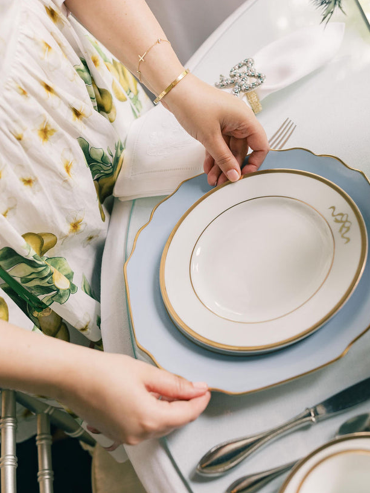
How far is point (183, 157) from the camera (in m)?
0.666
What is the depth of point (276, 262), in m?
0.490
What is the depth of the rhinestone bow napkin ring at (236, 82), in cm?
66.8
